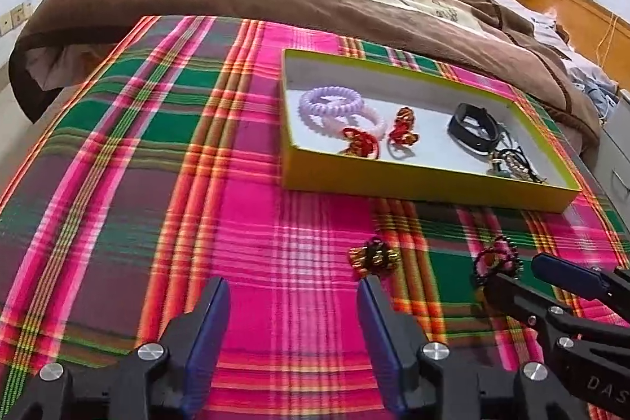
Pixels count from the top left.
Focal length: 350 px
<question>Determine whether the small trinket at pixel (377,259) is wider than 6 centimeters. (Y/N)</question>
<answer>N</answer>
